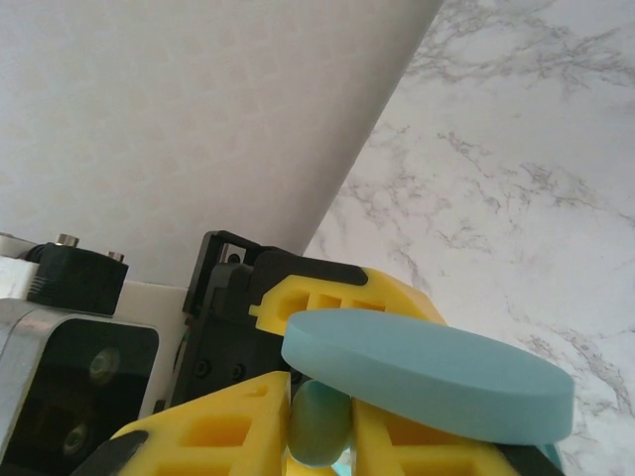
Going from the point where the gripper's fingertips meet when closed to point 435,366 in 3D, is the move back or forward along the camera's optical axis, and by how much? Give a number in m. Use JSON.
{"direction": "back", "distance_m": 0.027}

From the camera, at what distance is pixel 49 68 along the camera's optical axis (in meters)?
0.47

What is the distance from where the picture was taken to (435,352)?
7.3 cm

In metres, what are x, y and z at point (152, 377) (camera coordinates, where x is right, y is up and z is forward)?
(-0.058, -0.048, 0.134)

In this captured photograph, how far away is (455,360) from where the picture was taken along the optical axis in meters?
0.07

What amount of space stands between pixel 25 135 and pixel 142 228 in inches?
7.62

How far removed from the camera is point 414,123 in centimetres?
59.4

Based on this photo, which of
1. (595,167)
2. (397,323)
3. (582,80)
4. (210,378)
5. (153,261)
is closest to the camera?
(397,323)

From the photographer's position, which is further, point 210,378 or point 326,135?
point 326,135

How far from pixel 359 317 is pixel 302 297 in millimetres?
38

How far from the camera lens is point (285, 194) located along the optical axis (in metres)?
0.71

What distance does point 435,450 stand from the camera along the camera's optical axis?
5.8cm

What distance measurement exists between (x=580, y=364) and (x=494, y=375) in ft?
1.17

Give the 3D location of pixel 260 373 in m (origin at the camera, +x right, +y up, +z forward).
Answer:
(-0.022, -0.051, 0.145)

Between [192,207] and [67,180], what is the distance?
0.584 feet

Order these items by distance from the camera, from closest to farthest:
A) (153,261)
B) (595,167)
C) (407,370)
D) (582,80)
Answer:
(407,370) → (595,167) → (582,80) → (153,261)

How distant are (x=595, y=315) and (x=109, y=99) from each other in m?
0.61

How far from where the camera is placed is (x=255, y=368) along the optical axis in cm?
14.4

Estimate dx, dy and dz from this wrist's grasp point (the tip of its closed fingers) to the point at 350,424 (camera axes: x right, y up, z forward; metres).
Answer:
(0.006, -0.006, -0.007)

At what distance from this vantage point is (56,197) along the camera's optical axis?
533mm

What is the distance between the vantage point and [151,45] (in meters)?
0.51

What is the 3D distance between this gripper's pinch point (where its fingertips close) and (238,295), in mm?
49

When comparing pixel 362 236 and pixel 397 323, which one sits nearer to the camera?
pixel 397 323

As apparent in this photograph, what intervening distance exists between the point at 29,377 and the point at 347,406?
0.07 metres

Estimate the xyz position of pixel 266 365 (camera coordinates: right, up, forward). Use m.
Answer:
(-0.020, -0.048, 0.146)

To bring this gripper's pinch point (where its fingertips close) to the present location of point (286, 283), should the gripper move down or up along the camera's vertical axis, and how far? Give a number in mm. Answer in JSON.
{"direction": "up", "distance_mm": 21}

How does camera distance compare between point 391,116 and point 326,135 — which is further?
point 326,135
